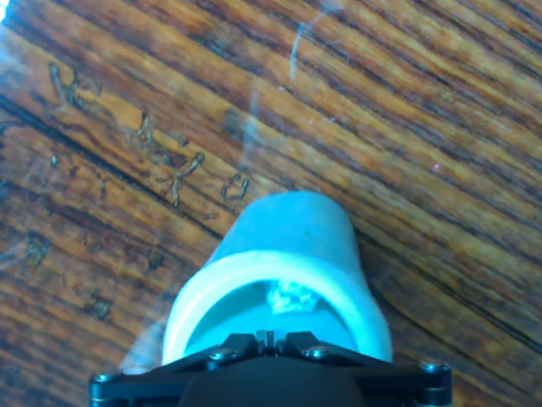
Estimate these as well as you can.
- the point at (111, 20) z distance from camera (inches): 15.0
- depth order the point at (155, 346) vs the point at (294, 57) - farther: point at (155, 346)
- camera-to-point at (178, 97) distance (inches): 15.7
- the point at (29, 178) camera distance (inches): 17.5
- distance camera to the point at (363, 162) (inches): 15.7
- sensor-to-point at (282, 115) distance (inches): 15.5
